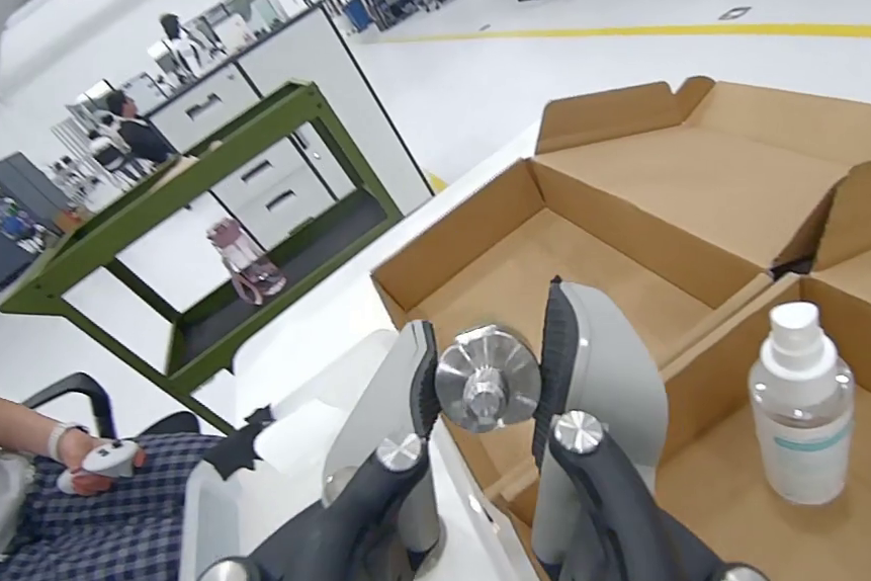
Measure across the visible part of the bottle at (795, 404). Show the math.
Real size ~ 4.0 cm
Endpoints: (751, 411), (853, 397)
Apparent size = sqrt((853 - 751)**2 + (411 - 397)**2) = 103 px
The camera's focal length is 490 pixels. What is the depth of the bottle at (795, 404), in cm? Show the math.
Depth = focal length * real size / apparent size = 490 * 4.0 / 103 = 19.0 cm
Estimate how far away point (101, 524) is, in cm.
65.5
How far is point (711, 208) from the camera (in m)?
0.35
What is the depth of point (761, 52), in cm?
182.9
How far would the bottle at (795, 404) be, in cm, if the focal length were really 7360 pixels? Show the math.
Depth = focal length * real size / apparent size = 7360 * 4.0 / 103 = 285.8 cm
